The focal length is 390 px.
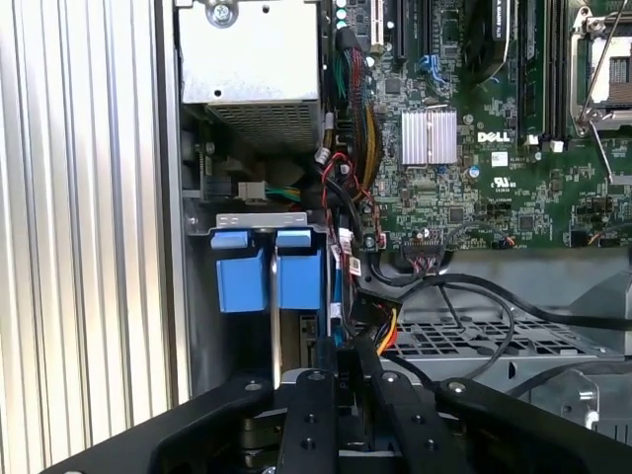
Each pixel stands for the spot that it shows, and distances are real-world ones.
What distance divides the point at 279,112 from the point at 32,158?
0.286 metres

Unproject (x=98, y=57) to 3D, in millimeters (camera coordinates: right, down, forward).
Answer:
(-194, -163, 342)

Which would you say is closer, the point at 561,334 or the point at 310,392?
the point at 310,392

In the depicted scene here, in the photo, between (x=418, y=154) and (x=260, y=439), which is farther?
(x=418, y=154)

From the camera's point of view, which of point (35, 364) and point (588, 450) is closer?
point (588, 450)

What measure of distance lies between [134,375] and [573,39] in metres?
0.478

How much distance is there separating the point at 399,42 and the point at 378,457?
0.309 meters

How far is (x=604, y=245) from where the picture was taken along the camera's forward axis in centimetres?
32.2

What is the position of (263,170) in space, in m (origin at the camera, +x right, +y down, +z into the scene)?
(-0.043, -0.057, 0.314)

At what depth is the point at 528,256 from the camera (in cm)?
33.6

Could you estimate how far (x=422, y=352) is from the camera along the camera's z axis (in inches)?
10.47

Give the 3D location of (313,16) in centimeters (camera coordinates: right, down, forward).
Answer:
(-0.1, -10.2, 17.5)

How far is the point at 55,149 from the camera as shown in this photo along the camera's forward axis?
1.144ft

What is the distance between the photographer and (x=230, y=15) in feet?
0.574

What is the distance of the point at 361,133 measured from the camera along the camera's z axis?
10.00 inches

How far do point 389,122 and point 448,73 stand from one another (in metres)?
0.062

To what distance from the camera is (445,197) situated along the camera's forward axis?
0.322 metres

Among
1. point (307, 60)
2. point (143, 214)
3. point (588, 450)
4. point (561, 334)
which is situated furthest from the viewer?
point (143, 214)

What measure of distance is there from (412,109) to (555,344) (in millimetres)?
205

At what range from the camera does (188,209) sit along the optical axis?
0.194 m

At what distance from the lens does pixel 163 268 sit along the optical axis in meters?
0.356

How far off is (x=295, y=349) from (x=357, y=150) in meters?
0.134

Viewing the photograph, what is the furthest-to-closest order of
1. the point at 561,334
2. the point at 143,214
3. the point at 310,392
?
1. the point at 143,214
2. the point at 561,334
3. the point at 310,392
